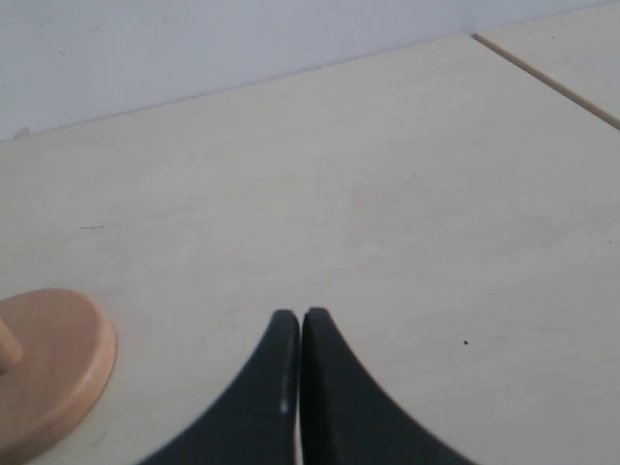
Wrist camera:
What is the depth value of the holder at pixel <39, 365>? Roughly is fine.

About 31 centimeters

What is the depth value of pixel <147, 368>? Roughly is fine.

About 33 centimeters

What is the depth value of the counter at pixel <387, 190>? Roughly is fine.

About 43 centimeters

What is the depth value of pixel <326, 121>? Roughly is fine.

About 54 centimeters

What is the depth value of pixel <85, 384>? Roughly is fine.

About 30 centimeters

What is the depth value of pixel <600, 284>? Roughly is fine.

About 32 centimeters

